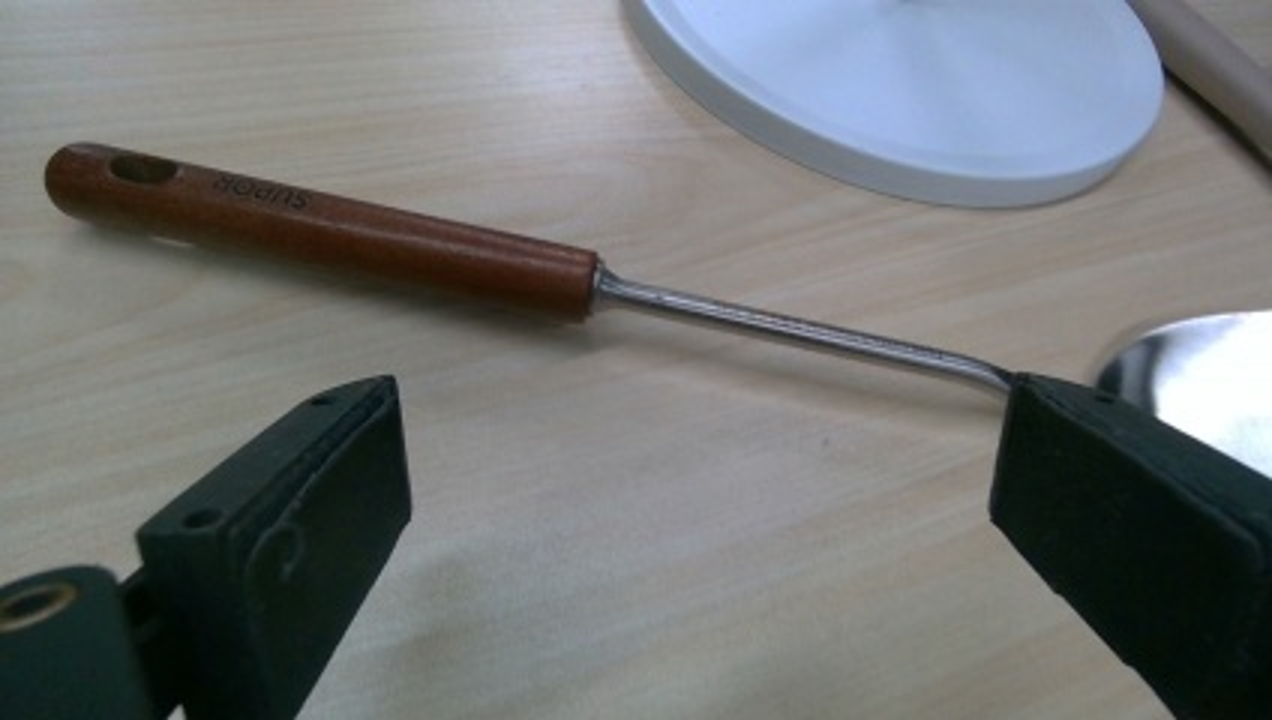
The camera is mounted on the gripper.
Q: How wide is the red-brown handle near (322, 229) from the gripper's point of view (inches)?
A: 0.6 in
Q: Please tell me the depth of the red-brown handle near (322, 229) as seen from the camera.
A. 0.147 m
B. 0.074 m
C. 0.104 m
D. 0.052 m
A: A. 0.147 m
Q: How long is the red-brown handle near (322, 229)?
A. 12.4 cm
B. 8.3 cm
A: A. 12.4 cm
